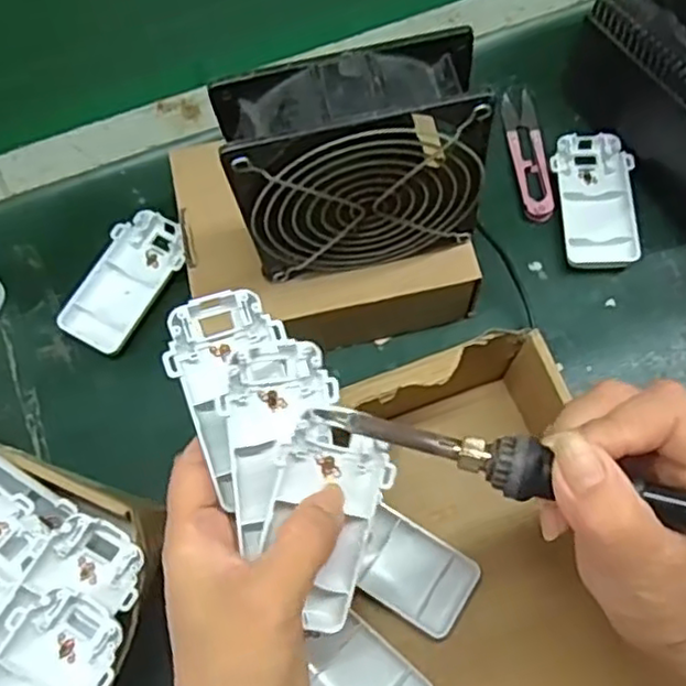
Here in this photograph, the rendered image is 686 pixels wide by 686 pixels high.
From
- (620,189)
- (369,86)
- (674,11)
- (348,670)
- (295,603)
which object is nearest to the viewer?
(295,603)

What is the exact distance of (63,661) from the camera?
0.325 m

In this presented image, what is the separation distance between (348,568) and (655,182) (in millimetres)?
334

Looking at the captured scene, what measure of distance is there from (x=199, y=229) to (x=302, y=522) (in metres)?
0.210

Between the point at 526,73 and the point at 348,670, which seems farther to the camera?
the point at 526,73

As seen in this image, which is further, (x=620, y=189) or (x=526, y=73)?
(x=526, y=73)

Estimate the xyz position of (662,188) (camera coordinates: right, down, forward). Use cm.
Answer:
(21.1, -10.1, 47.6)

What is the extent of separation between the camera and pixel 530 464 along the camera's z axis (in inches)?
9.66

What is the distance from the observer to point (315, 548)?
27.8cm

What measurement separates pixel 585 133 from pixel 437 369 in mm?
241

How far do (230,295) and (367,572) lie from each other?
17.4 cm

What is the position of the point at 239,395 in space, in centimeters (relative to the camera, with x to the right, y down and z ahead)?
(-4.5, 2.4, 31.3)

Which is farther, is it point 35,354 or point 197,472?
point 35,354

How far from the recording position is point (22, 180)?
0.500 meters

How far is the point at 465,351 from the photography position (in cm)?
37.1

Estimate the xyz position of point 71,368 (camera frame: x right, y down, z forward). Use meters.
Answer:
(-0.170, 0.017, 0.452)

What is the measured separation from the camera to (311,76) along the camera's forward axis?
0.319 metres

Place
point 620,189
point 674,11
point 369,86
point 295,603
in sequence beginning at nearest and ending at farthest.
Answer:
point 295,603 → point 369,86 → point 674,11 → point 620,189

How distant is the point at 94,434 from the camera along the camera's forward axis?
454mm

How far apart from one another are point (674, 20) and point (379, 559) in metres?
0.354

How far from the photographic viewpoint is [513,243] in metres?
0.473

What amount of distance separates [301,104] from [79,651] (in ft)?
0.872

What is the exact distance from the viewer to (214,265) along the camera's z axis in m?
0.416
